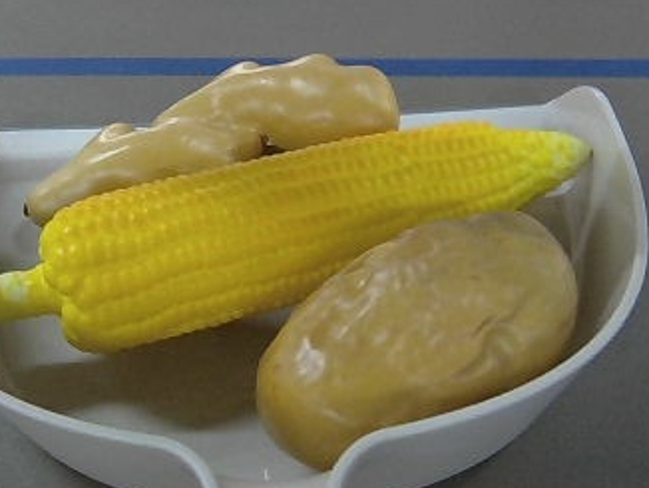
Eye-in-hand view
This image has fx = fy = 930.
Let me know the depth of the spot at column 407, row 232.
That's 27.3 centimetres.
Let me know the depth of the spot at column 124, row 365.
That's 29.2 centimetres.
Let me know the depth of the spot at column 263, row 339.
That's 29.9 centimetres.
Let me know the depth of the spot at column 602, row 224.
That's 30.3 centimetres.
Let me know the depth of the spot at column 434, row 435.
That's 22.1 centimetres.
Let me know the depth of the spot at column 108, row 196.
That's 27.5 centimetres.
